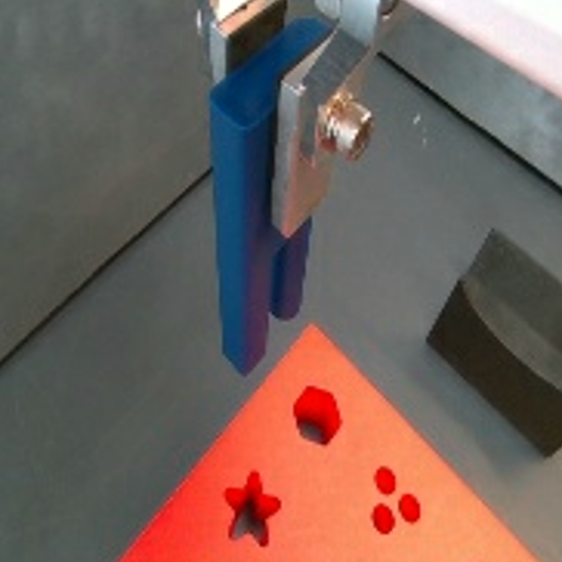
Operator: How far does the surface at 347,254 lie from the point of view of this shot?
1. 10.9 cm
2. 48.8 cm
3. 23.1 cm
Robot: 2
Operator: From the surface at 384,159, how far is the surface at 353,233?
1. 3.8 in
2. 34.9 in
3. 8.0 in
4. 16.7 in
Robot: 1
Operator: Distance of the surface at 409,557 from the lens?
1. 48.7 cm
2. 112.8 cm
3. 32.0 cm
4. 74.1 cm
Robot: 3
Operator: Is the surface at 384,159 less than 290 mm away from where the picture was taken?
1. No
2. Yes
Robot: 1
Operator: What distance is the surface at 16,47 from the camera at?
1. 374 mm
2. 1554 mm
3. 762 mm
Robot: 1
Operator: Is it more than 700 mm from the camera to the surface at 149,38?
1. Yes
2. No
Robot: 2
